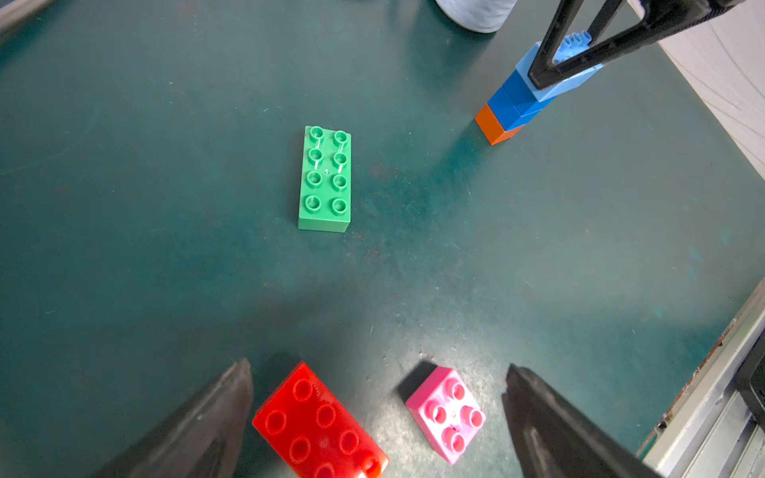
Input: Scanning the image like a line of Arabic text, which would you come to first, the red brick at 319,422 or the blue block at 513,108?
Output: the blue block
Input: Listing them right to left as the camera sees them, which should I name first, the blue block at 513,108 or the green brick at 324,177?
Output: the blue block
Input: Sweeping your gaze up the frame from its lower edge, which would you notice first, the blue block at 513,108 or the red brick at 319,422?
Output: the red brick
